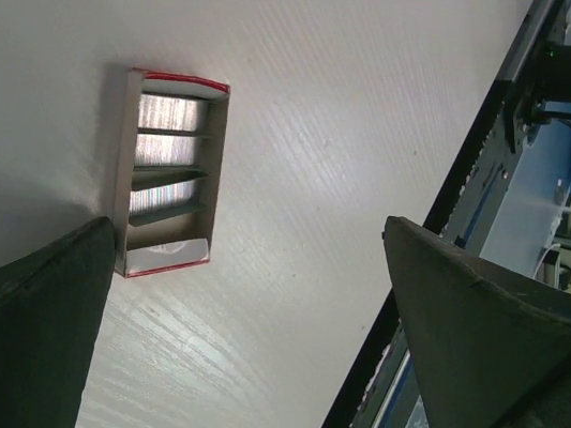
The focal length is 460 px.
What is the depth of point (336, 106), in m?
0.242
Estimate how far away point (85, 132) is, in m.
0.141
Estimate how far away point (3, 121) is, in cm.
12.3
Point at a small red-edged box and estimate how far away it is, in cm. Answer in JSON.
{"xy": [177, 104], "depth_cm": 16.1}
